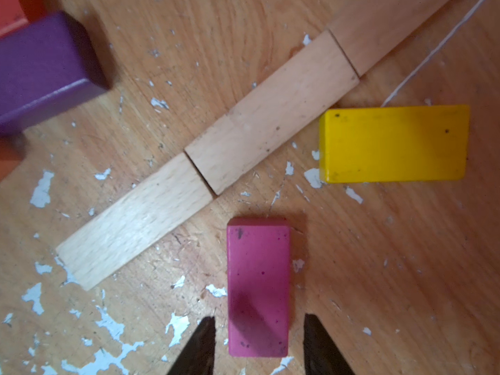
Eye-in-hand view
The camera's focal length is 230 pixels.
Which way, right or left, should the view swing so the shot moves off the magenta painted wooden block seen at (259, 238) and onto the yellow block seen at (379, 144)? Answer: Right
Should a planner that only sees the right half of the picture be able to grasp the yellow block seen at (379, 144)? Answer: Yes
